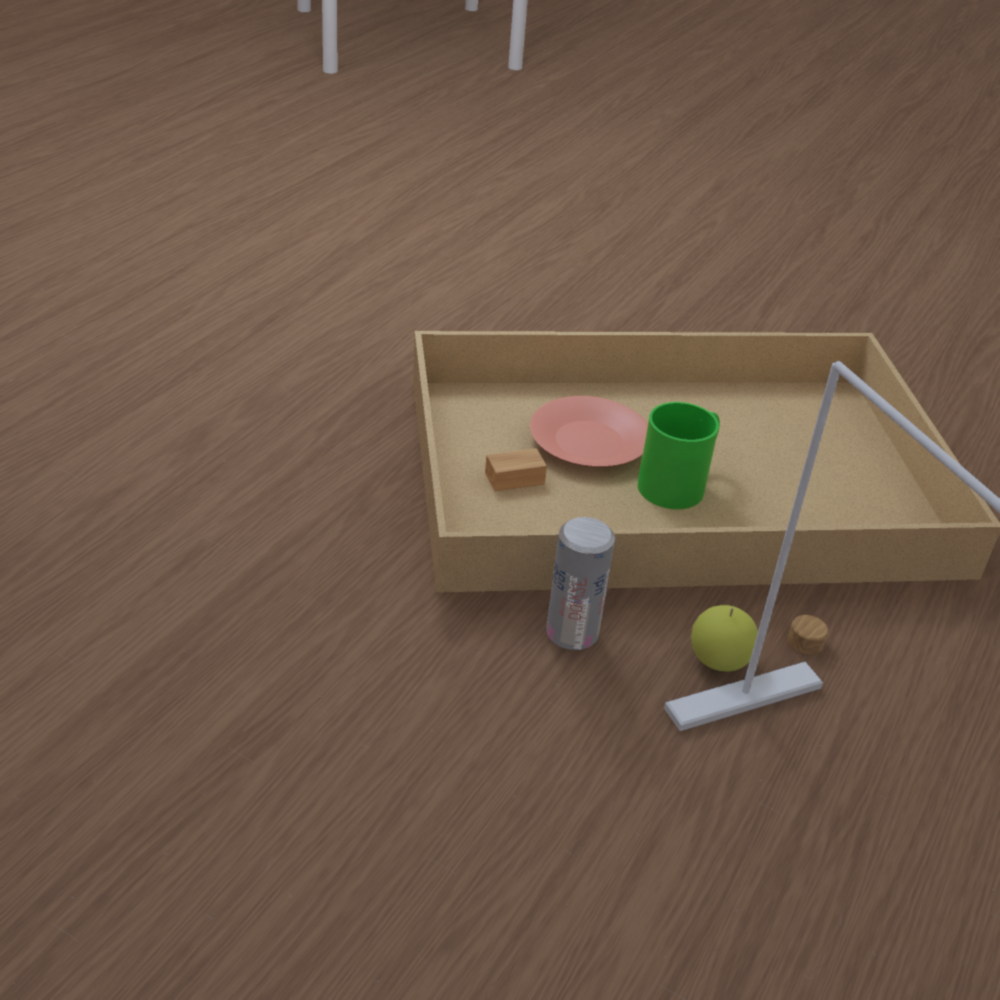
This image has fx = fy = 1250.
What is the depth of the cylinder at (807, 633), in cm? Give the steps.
True size ≈ 4.0 cm
Endpoints: (801, 652), (813, 616)
Size in the image = √((813 − 801)² + (652 − 616)²) = 38 px
Distance from the camera = focal length × true size ÷ size in the image = 1250 × 4.0 ÷ 38 = 131.6 cm
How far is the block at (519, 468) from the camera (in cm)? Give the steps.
True size ≈ 7.0 cm
Endpoints: (486, 473), (546, 465)
Size in the image = √((546 − 486)² + (473 − 465)²) = 61 px
Distance from the camera = focal length × true size ÷ size in the image = 1250 × 7.0 ÷ 61 = 143.4 cm
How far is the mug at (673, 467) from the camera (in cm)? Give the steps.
True size ≈ 12.3 cm
Endpoints: (664, 507), (688, 403)
Size in the image = √((688 − 664)² + (507 − 403)²) = 107 px
Distance from the camera = focal length × true size ÷ size in the image = 1250 × 12.3 ÷ 107 = 143.7 cm
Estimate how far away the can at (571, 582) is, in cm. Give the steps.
True size ≈ 5.1 cm
Endpoints: (553, 579), (606, 588)
Size in the image = √((606 − 553)² + (588 − 579)²) = 54 px
Distance from the camera = focal length × true size ÷ size in the image = 1250 × 5.1 ÷ 54 = 118.1 cm
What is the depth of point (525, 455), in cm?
144.3
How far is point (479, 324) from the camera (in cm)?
173.1
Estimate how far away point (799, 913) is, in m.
1.020
